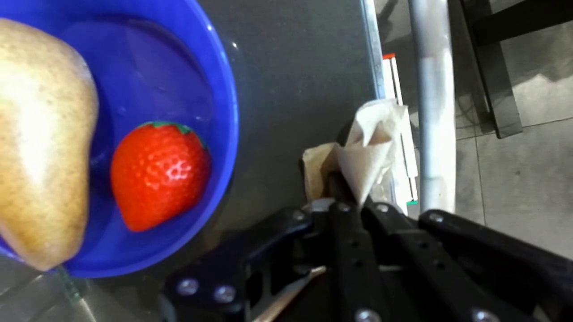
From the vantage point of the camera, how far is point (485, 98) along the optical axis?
3.256ft

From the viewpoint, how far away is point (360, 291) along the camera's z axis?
0.076 m

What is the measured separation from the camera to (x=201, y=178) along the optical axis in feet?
0.481

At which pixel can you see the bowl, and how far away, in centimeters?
(205, 57), 15.0 centimeters

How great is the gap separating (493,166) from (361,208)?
1.093 m

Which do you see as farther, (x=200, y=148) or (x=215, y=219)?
(x=215, y=219)

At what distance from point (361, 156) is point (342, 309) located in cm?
7.7

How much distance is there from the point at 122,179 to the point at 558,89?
1230 mm

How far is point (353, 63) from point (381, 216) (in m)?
0.079

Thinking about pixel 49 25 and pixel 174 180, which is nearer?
pixel 174 180

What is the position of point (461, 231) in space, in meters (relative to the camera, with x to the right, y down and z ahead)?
(0.059, 0.024, 0.112)

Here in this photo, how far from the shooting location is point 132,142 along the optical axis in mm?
140

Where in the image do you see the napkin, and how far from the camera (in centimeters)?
(374, 145), 13.7 centimeters

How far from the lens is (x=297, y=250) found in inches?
4.77

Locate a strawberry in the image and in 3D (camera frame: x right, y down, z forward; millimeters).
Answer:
(159, 176), at (-52, 6, 134)

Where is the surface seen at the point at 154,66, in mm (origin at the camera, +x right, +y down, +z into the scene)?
(-67, -48, 166)

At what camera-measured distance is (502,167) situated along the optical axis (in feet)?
3.385

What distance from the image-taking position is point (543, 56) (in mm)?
959

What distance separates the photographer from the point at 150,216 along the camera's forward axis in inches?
5.37

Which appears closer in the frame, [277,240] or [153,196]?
[277,240]
